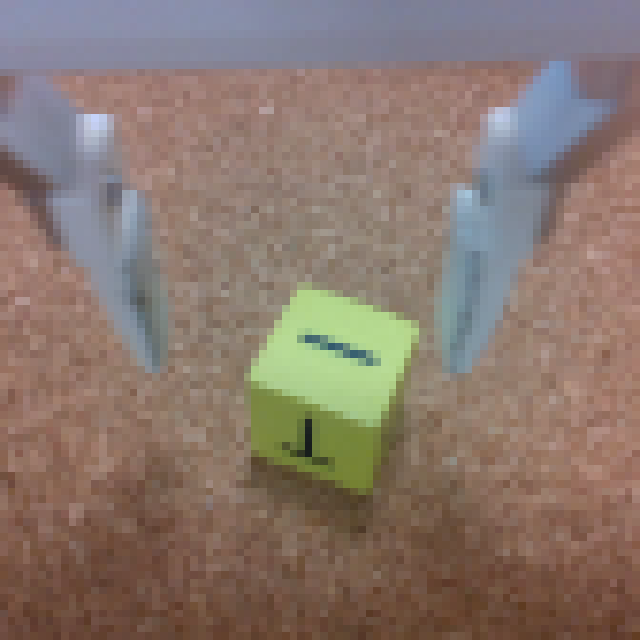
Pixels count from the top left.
If I'm looking through this camera, how far away is the spot at (148, 430)? Reply in plain English.
0.223 m from the camera.

If I'm looking through this camera, how far away is the spot at (369, 209)? Reply in plain English.
0.283 m from the camera.

If I'm looking through this camera, how far away is the spot at (453, 72)? Reply in plain English.
0.338 m from the camera.

If I'm looking through this camera, how far away is the spot at (468, 453)? Reply in plain English.
0.222 m from the camera.

If I'm looking through this camera, how far away is the spot at (598, 331)? Reply in plain English.
0.251 m from the camera.

If I'm looking through this camera, how far away is the spot at (194, 605)? Reply in plain English.
0.194 m from the camera.

How far away does the spot at (384, 476) sit from the point where this was shot? Reply in plain English.
About 0.217 m.

Find the real distance, not the image one, between the spot at (384, 476) and the spot at (194, 605). Reply in plain English.
Estimated: 0.059 m.

